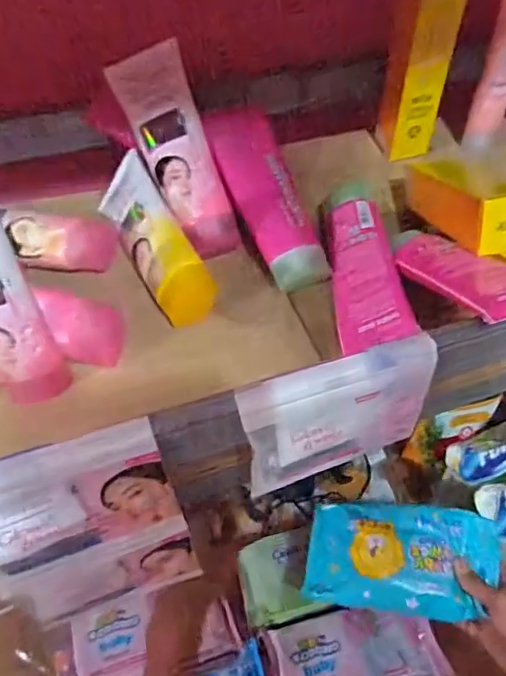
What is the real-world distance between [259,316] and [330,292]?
57mm

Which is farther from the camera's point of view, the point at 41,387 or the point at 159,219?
the point at 159,219

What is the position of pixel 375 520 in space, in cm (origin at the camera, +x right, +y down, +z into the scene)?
(12.3, 18.1, 51.6)

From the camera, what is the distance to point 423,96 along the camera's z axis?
487mm

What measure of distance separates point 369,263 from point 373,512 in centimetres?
25.6

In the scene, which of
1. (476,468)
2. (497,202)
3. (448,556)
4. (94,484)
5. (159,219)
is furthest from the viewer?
(476,468)

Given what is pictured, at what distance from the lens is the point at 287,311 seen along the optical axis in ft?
1.386

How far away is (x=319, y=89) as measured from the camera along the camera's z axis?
1.776 feet

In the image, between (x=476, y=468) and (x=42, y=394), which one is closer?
(x=42, y=394)

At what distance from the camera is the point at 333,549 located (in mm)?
516

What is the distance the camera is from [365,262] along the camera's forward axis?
1.355 ft

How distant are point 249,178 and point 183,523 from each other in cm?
26.3

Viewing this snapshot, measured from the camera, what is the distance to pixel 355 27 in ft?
1.661

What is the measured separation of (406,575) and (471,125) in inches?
16.98

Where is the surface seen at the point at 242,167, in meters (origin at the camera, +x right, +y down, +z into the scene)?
(-0.006, -0.128, 0.444)

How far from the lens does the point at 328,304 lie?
0.415m

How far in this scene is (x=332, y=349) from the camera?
39.1 centimetres

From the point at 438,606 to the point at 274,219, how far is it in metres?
0.375

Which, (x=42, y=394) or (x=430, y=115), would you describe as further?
(x=430, y=115)

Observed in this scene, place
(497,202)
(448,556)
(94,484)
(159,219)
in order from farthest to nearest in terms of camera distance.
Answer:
(448,556), (159,219), (497,202), (94,484)

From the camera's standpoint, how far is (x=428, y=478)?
741mm

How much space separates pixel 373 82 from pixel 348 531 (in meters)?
0.416

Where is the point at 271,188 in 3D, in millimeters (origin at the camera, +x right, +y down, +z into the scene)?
(16, -111, 435)
